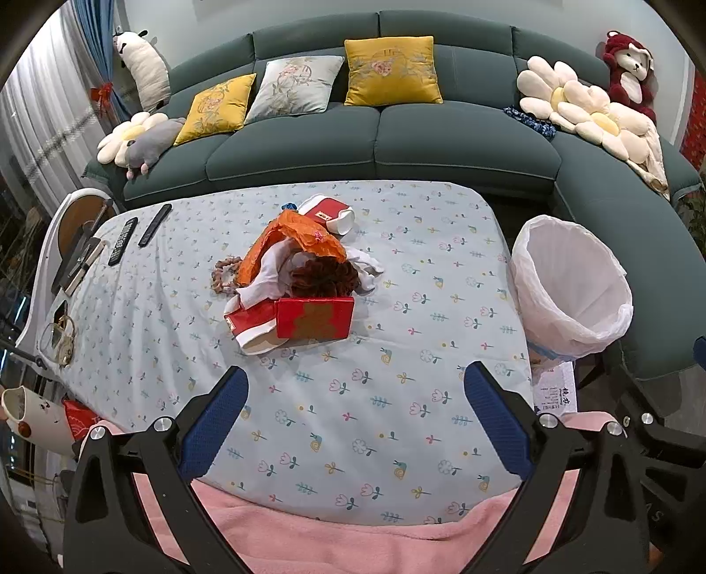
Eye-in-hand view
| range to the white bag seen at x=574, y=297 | 0.448 meters |
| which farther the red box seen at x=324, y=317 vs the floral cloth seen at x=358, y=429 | The red box |
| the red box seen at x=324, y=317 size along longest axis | 0.092 meters |
